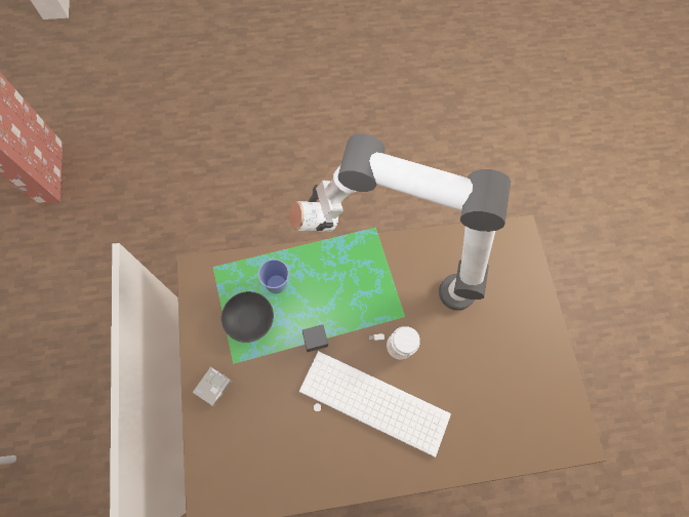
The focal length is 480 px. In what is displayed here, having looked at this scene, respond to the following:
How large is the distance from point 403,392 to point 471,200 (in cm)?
70.7

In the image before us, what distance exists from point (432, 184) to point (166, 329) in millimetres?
1241

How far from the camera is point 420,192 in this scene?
0.99 metres

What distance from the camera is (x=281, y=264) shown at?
143.6 cm

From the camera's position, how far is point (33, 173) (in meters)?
2.02

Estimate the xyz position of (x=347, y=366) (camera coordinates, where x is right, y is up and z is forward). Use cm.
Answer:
(0.9, -32.4, 143.4)

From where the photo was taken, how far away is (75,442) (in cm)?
190.9

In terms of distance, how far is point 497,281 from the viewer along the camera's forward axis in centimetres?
156.7

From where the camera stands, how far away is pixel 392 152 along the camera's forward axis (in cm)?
243.6

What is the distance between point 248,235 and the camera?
7.353ft

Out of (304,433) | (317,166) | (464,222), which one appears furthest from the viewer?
(317,166)

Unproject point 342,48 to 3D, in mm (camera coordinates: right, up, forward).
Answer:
(-7, 1155, 2632)

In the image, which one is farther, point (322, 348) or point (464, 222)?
point (322, 348)

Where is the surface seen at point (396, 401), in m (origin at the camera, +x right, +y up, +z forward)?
(0.153, -0.421, 1.407)

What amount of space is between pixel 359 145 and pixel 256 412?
83.0 centimetres

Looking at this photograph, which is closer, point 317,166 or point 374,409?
point 374,409

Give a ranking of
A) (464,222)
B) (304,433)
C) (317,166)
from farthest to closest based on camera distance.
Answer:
(317,166), (304,433), (464,222)

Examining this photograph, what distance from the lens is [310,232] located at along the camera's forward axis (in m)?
2.27

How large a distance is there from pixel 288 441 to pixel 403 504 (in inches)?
31.89

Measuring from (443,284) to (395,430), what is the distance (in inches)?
18.32

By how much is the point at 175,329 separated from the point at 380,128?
1408mm

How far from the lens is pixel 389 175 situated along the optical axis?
1010 mm
